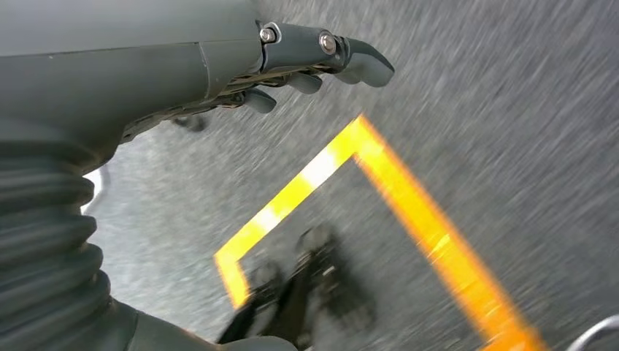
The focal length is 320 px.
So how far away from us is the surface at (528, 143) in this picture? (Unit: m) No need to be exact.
I'd estimate 0.55 meters.
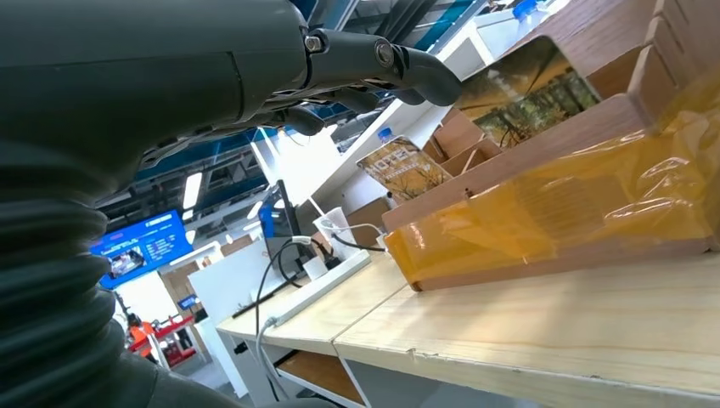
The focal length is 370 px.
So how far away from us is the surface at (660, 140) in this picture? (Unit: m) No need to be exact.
I'd estimate 0.14 meters.
